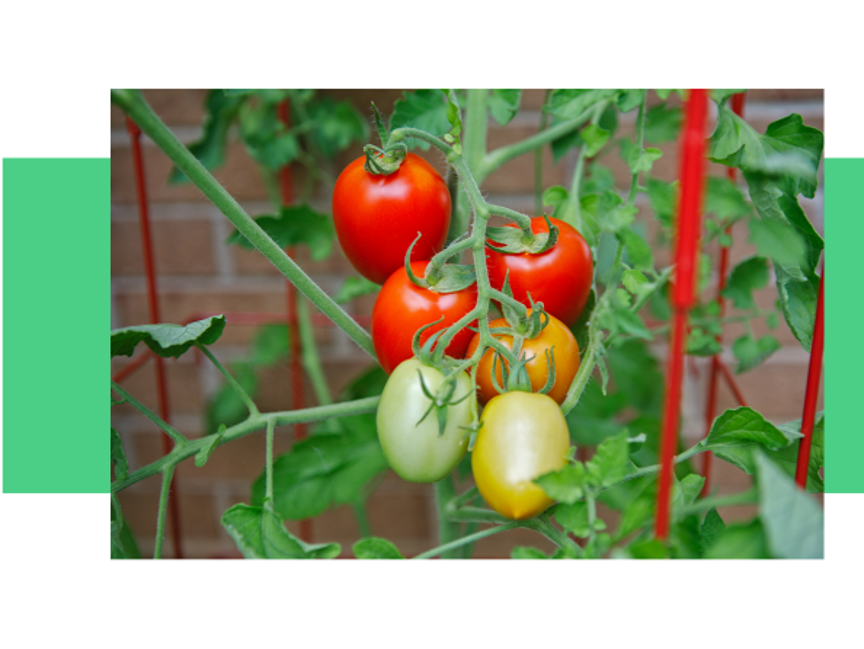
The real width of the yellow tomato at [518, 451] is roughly 39 mm.
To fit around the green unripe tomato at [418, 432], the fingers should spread 44 mm.
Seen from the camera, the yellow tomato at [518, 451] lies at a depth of 374 mm.
